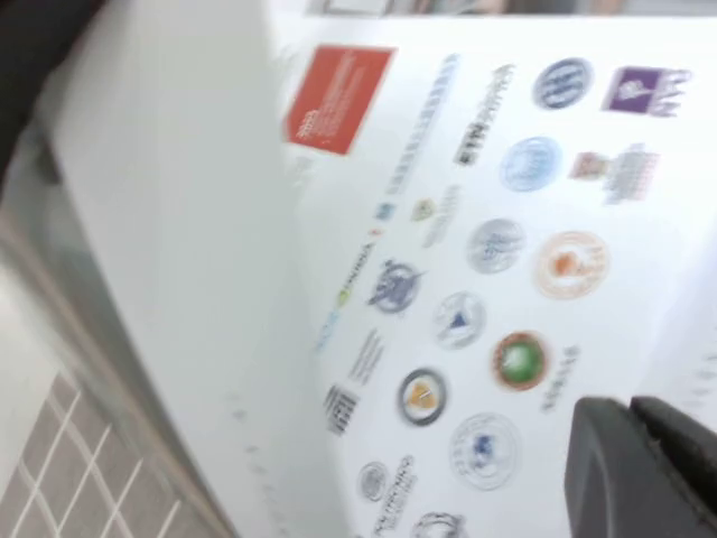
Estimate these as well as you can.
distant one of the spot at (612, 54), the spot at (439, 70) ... The spot at (439, 70).
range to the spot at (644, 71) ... 7.4 inches.
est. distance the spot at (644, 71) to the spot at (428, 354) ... 4.0 inches.
